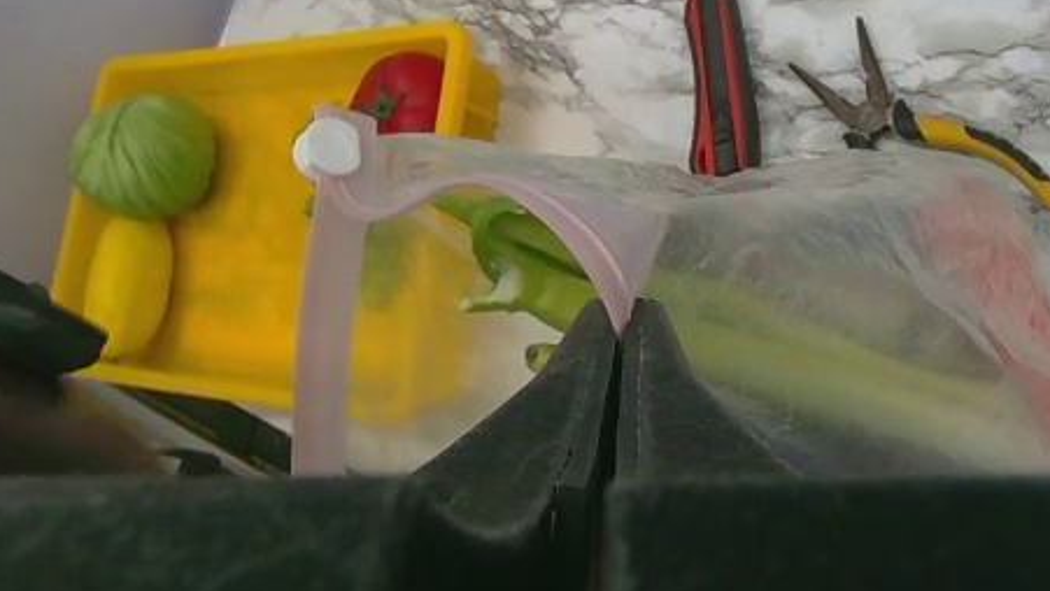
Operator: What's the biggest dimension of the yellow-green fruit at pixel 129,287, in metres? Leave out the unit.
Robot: 0.103
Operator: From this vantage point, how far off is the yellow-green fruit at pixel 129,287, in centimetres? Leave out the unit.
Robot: 67.9
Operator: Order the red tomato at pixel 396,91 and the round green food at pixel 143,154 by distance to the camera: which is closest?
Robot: red tomato
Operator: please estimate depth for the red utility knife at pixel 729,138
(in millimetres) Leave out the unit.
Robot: 513
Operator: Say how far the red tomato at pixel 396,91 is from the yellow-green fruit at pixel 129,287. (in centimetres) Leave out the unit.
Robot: 29.2
